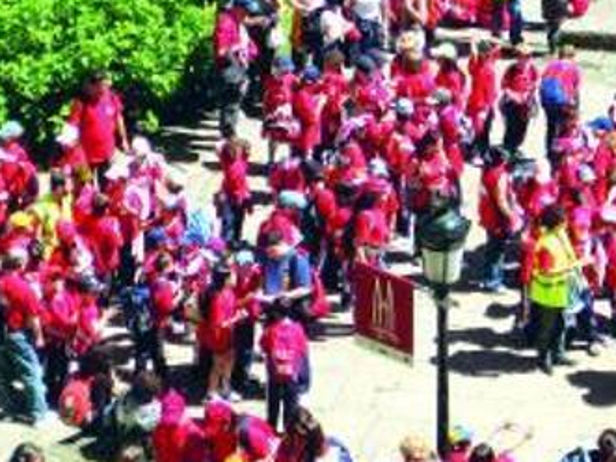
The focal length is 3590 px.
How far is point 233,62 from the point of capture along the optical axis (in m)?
32.5

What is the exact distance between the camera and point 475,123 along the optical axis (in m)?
32.3

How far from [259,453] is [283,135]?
7005 mm

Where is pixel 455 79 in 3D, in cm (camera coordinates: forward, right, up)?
(3190, 131, 135)

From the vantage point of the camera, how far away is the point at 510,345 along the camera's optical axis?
29199 mm

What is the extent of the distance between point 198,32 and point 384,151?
3234 mm

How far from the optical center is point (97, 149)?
30515 mm

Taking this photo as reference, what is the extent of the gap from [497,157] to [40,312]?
4851 mm

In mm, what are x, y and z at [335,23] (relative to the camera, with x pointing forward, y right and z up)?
(33183, 258, 1919)

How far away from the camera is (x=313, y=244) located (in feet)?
97.4

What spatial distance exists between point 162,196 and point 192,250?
1127 mm

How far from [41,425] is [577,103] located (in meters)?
7.32

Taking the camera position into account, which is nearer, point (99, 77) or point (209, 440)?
point (209, 440)

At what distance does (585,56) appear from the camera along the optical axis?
35.5 meters

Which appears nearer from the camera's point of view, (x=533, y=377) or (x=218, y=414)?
(x=218, y=414)

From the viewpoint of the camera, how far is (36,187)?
29382 mm

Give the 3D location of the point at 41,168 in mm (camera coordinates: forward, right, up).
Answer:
(31821, -2357, 552)

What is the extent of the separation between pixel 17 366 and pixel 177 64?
600 centimetres

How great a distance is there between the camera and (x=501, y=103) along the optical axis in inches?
1274

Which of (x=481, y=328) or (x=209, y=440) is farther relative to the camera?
(x=481, y=328)

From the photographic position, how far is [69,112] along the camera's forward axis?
3107 centimetres
